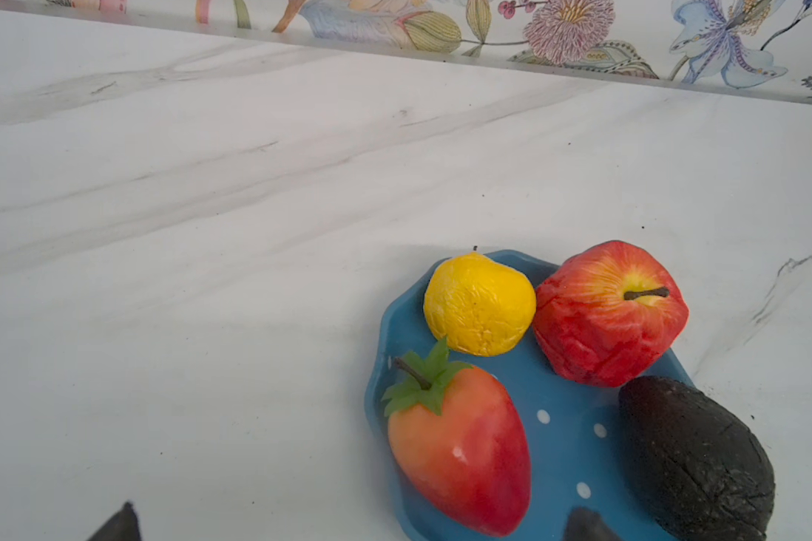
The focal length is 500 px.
Operator: Should someone push the yellow fruit near (479, 305) leftward, as the camera sees it, to bring it within the gripper's reach?
Robot: yes
Operator: Suppose the yellow fruit near (479, 305) gets carried past the apple to its far side. Would it go right or left across the image?
Robot: right
Operator: Wedging a spacer between the avocado and the strawberry near (461, 454), should it be placed just right or left of the avocado in the image?
Robot: left
Operator: In a mirror-image copy of this picture, where would the strawberry near (461, 454) be relative to the avocado: right or left?
Robot: right
Operator: A caption banner slides in from one edge of the photo. From which edge, top or bottom, must it come to cover the yellow fruit near (479, 305) before the strawberry near (461, 454)?
Robot: top
Operator: If the gripper moved sideways into the apple, which side of the gripper, left or right, would trail behind the contact, as the camera sees it?
Robot: left
